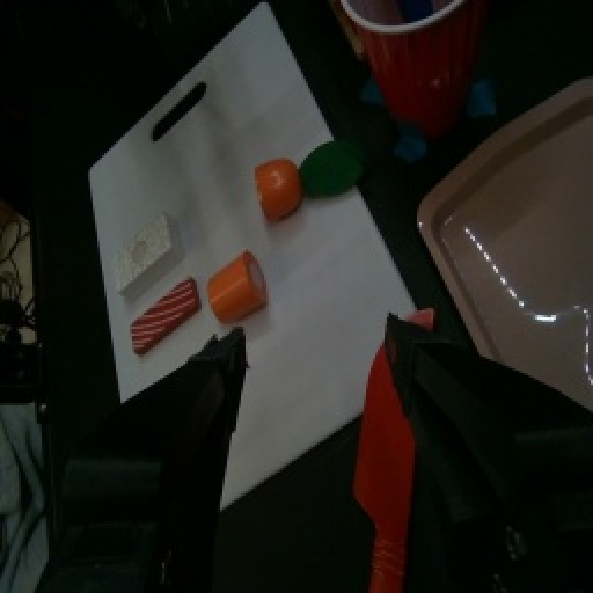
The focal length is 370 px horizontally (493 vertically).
[request] Give the pixel coordinates of the white rectangular cutting board. Don't guess: give unknown if it isn't shown.
[reply] <221, 140>
[request] Looking at this photo, what's the depth of point <237, 540>?
[reply] 282 mm
[request] Give a pixel on the red striped slab, and its distance along the optical axis in mm. Don't guess: give unknown if it isn't shown.
[reply] <163, 316>, 356 mm
